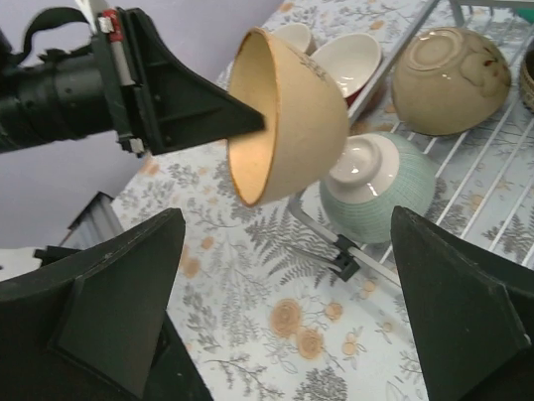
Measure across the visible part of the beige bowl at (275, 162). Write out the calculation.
Physical span ≈ 8.8 cm
Opposite edges: (288, 45), (288, 195)
Span in pixels = 195 - 45 = 150 px
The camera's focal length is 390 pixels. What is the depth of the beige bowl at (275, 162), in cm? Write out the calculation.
Distance from the camera = focal length * physical span / span in pixels = 390 * 8.8 / 150 = 22.9 cm
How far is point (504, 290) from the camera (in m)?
0.072
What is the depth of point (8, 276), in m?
0.420
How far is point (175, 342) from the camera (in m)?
0.476
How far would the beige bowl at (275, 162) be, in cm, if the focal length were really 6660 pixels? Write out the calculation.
Distance from the camera = focal length * physical span / span in pixels = 6660 * 8.8 / 150 = 390.7 cm
